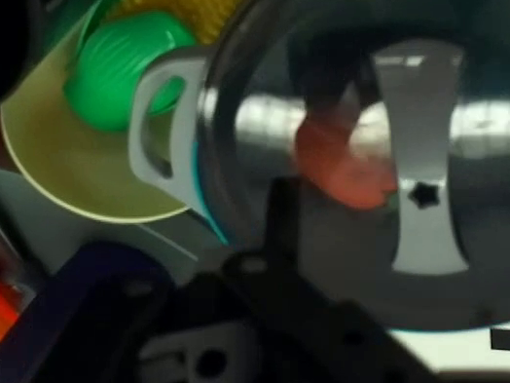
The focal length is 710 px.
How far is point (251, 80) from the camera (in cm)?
17.0
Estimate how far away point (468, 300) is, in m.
0.197
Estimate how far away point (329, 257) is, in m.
0.192
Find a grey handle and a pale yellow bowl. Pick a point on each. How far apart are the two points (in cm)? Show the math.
Grey handle: pixel (181, 66), depth ~ 17.9 cm
Pale yellow bowl: pixel (68, 156), depth ~ 23.9 cm
Gap in the image plane ~ 5.5 cm
Depth gap = 23.9 - 17.9 = 6.0 cm
Total distance = sqrt(gap in the image plane**2 + depth gap**2) = sqrt(5.5**2 + 6.0**2) = 8.1 cm
